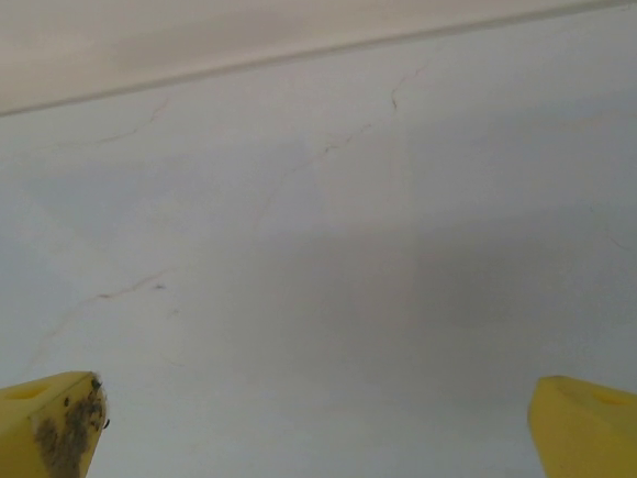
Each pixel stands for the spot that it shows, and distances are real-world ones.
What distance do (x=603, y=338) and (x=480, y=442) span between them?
81 mm

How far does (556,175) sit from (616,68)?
0.369 ft

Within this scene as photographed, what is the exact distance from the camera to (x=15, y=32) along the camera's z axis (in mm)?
411

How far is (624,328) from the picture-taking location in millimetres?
214

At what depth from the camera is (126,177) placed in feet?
1.165

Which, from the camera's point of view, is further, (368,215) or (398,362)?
(368,215)

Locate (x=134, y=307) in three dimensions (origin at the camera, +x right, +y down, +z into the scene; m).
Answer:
(-0.121, 0.045, 0.280)

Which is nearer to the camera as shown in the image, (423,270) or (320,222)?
(423,270)

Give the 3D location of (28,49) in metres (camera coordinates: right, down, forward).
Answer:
(-0.293, -0.191, 0.426)

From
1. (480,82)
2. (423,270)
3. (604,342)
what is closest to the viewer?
(604,342)

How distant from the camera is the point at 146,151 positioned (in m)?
0.369

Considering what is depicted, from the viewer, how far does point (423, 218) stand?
10.79 inches

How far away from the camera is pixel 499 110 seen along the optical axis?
312 mm

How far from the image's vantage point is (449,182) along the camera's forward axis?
0.936ft

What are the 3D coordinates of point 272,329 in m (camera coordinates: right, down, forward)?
(-0.027, 0.053, 0.252)

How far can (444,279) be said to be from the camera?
248mm

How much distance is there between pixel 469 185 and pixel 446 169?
20 millimetres

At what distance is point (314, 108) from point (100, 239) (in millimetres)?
197

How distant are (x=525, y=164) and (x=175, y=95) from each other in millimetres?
312

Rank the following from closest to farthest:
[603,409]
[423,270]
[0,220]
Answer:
1. [603,409]
2. [423,270]
3. [0,220]

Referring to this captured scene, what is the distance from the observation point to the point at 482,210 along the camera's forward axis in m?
0.268

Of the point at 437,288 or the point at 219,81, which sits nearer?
the point at 437,288

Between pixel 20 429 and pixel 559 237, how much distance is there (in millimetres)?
261
